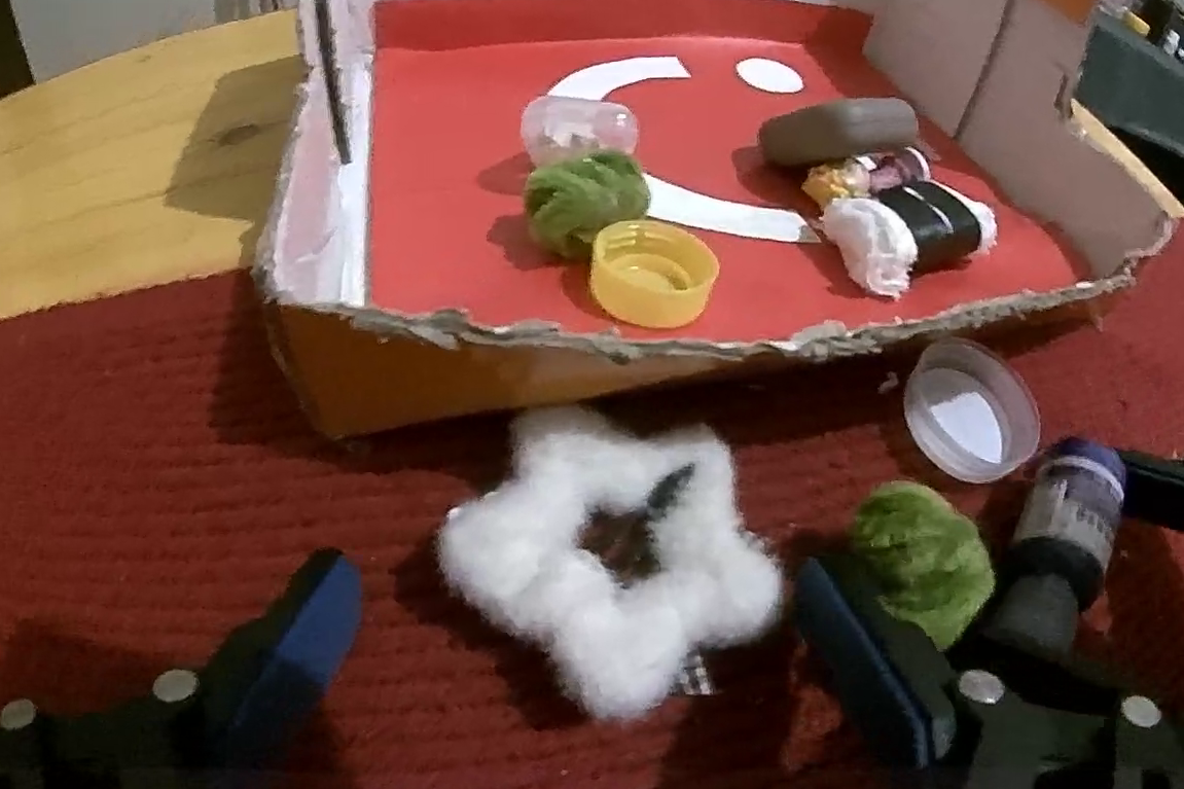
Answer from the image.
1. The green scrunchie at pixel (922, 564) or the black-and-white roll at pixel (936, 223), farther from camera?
the black-and-white roll
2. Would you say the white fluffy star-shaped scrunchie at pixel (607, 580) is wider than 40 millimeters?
yes
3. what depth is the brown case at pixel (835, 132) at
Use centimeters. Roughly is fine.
approximately 18 centimeters
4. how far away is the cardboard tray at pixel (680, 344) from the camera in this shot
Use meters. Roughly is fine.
approximately 0.10 meters
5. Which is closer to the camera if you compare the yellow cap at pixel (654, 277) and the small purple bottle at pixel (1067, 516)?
the small purple bottle
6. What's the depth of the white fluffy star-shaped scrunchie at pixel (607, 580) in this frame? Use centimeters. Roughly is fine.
approximately 10 centimeters
